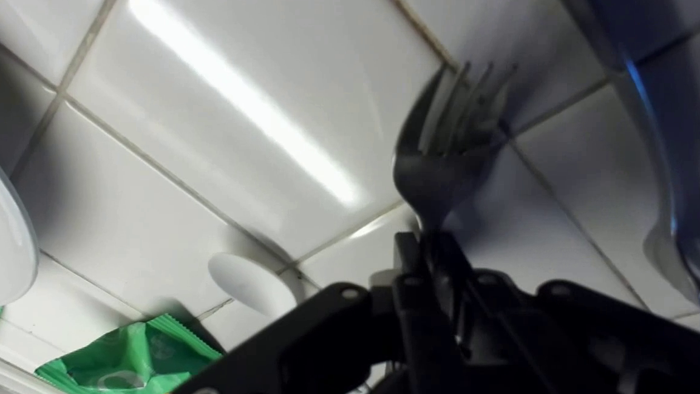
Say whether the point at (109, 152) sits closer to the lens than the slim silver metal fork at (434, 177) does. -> No
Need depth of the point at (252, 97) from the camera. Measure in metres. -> It's roughly 0.146 metres from the lens.
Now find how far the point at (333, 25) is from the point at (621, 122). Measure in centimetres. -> Best guess: 8.6 centimetres.
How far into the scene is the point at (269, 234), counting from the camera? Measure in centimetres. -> It's 18.9 centimetres away.
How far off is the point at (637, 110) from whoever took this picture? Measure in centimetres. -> Looks like 12.4 centimetres.
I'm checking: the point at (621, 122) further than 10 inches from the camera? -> No
